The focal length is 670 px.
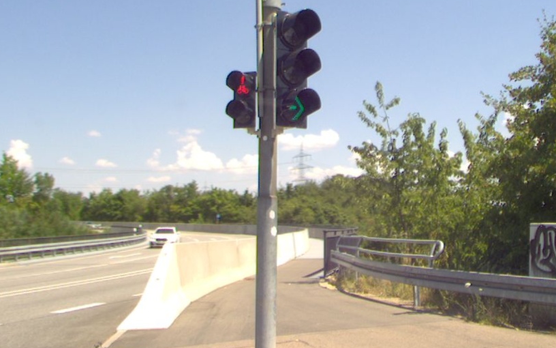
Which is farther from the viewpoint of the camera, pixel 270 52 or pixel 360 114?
pixel 360 114

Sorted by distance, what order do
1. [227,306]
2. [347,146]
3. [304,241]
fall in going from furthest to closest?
[304,241] → [347,146] → [227,306]

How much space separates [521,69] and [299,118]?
5242 millimetres

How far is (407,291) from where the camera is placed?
13276 mm

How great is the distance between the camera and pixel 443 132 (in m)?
15.3

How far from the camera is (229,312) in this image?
10.9 metres

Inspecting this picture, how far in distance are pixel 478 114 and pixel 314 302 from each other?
686cm

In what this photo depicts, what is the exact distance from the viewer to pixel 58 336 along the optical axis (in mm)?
9093

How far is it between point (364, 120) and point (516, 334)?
9.84m

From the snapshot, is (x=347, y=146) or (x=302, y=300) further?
(x=347, y=146)

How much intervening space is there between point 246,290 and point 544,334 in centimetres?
819

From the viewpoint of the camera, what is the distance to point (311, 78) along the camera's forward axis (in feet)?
22.6

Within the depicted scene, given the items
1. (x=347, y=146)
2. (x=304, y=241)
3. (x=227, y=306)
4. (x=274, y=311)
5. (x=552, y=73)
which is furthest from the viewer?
(x=304, y=241)

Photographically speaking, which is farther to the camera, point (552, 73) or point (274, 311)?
point (552, 73)

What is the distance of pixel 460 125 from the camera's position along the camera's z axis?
16.8 metres

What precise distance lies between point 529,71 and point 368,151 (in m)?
7.59

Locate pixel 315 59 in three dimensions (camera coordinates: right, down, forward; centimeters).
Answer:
(39, -110, 678)

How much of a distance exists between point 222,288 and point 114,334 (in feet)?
22.5

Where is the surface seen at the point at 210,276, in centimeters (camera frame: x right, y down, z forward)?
(-156, 231, 1575)

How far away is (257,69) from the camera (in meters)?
7.00

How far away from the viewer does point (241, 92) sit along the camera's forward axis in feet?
22.8

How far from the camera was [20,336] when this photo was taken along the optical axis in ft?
30.2

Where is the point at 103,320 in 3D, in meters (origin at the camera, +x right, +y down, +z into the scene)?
(-2.72, 2.23, 10.70)
